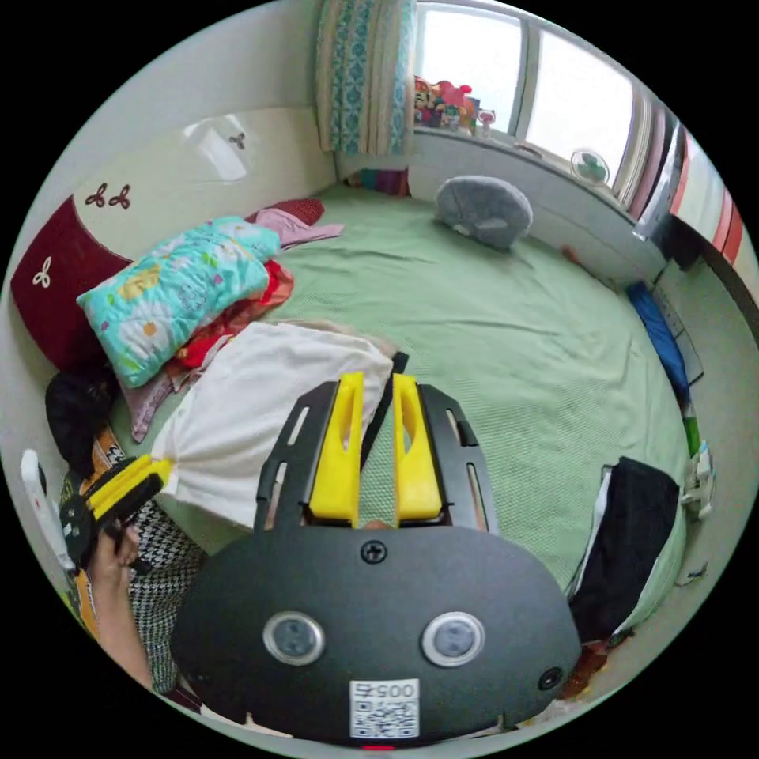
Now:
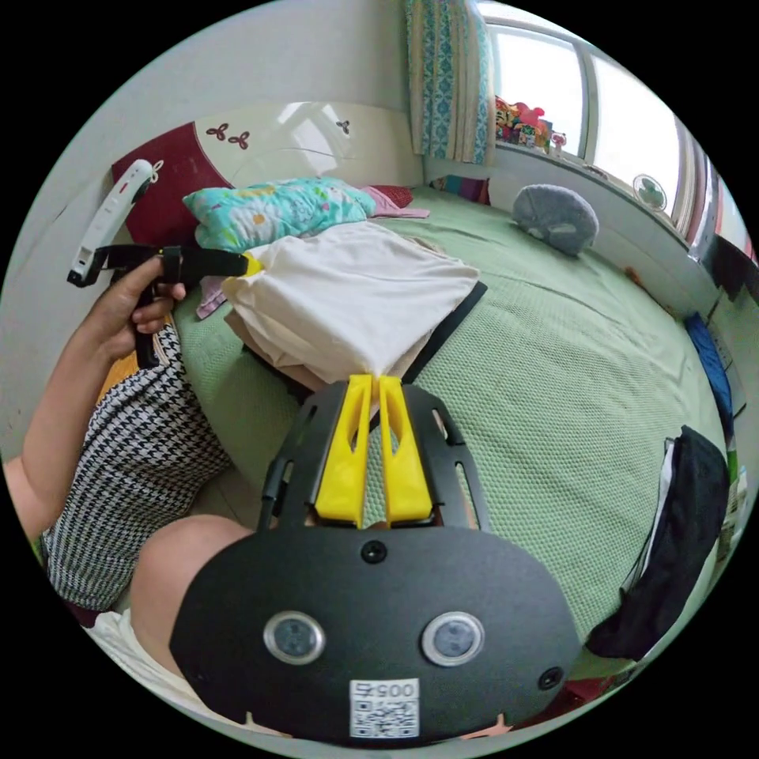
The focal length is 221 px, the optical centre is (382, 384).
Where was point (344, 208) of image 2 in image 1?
[240, 270]
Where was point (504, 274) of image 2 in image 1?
[429, 318]
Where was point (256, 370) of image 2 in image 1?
hidden
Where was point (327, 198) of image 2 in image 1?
[218, 265]
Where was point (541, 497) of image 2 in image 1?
hidden
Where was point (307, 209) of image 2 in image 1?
[198, 291]
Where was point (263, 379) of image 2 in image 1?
hidden
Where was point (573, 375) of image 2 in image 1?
[502, 438]
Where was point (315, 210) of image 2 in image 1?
[207, 288]
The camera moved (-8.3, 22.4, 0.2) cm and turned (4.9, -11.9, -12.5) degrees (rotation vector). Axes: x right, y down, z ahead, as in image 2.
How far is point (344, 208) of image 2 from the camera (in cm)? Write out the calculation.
Same point in image 1: (240, 270)
Lens distortion: too large to triangulate
Estimated depth: about 54.9 cm
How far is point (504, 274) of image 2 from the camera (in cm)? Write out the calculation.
Same point in image 1: (429, 318)
Lens distortion: too large to triangulate
Estimated depth: about 52.9 cm
